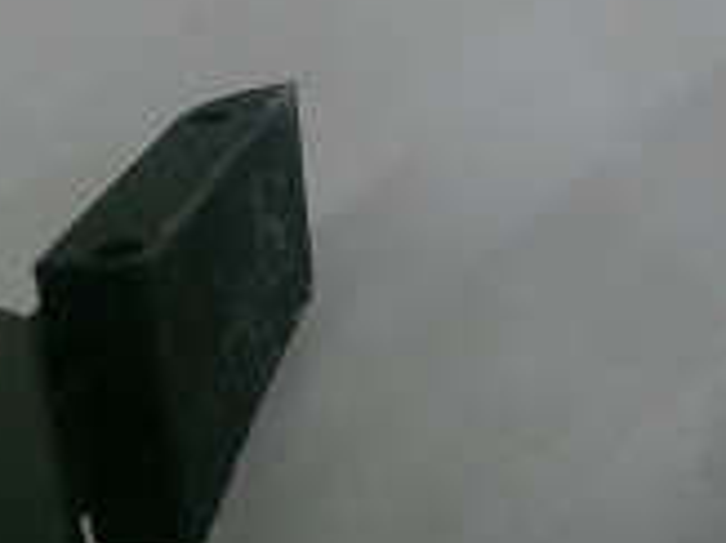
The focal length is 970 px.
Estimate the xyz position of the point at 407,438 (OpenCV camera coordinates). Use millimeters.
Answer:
(6, 19, 115)

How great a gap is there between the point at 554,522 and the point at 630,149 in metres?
0.049

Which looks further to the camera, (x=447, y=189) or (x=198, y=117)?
(x=447, y=189)

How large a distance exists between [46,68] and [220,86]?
0.021 metres

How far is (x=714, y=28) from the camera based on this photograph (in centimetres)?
12.9

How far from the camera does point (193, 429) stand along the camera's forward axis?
0.081 m

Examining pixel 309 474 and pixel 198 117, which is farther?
pixel 309 474

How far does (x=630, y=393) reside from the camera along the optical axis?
11.6cm

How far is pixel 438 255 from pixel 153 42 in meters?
0.046

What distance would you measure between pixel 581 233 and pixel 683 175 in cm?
1.7

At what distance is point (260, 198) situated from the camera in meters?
0.093

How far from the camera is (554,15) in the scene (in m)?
0.130

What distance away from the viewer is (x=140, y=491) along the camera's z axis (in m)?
0.080

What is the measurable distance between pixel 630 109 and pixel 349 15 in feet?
0.131

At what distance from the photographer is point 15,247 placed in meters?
0.123

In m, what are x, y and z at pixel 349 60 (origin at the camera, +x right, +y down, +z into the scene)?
(-0.001, -0.028, 0.128)

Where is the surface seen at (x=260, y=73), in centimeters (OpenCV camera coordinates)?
(-1.3, -2.6, 12.8)

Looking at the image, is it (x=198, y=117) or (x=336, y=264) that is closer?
(x=198, y=117)

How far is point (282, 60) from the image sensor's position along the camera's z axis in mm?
128

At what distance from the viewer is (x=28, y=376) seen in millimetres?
73
